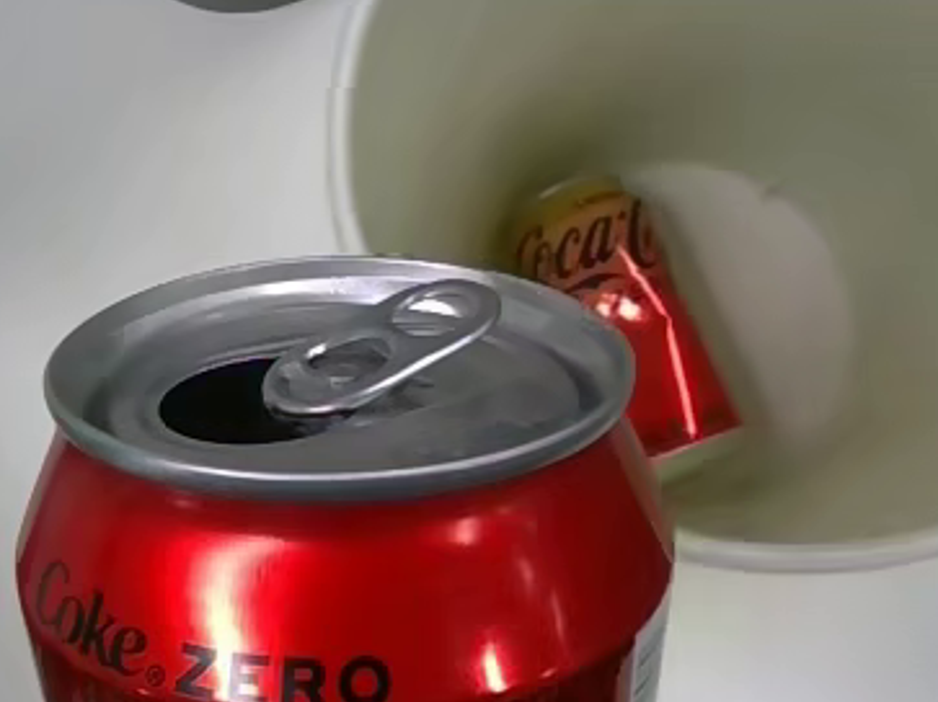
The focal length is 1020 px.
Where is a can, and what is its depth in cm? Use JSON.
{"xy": [605, 249], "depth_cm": 38.6}
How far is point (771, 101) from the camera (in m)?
0.391
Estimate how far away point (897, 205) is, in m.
0.377
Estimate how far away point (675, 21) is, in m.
0.356
